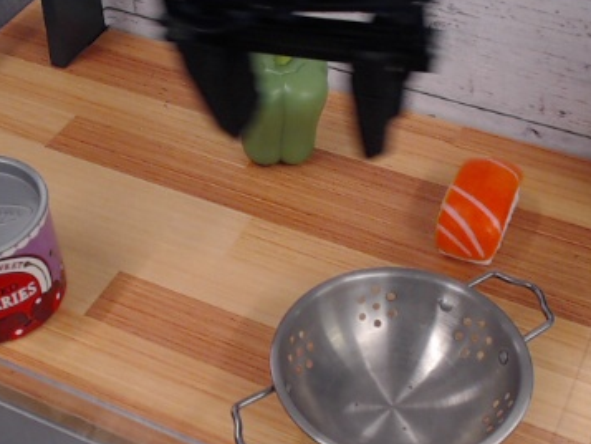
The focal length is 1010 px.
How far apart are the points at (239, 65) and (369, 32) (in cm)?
6.8
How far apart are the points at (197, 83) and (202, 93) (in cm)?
0.5
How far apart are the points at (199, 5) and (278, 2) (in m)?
0.038
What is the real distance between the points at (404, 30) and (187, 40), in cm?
7.4
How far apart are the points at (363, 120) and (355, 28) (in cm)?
3.1
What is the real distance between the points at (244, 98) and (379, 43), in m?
0.079
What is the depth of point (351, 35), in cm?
33.4
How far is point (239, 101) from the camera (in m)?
0.384
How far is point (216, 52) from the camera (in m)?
0.358
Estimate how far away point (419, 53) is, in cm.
32.7
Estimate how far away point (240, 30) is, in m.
0.348
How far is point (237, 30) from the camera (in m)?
0.349
